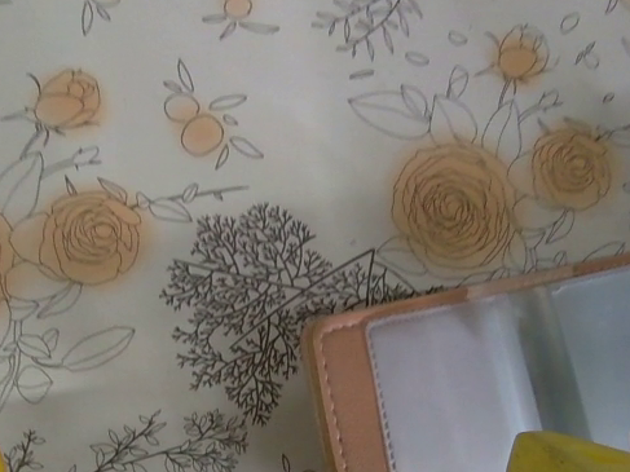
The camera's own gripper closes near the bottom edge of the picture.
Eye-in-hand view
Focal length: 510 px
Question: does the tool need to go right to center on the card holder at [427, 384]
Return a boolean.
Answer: true

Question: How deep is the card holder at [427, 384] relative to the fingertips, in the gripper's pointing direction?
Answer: 31 mm

